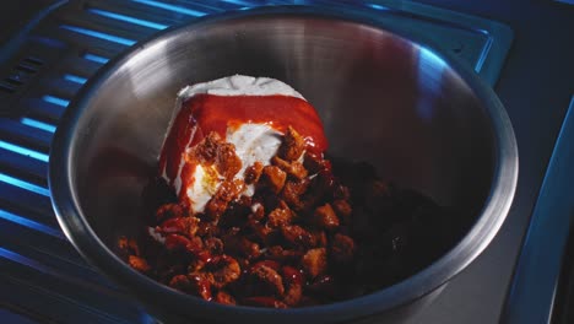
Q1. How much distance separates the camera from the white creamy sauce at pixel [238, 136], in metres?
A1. Depth: 0.646 metres.

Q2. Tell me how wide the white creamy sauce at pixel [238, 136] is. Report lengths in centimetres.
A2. That'd be about 9.0 centimetres.

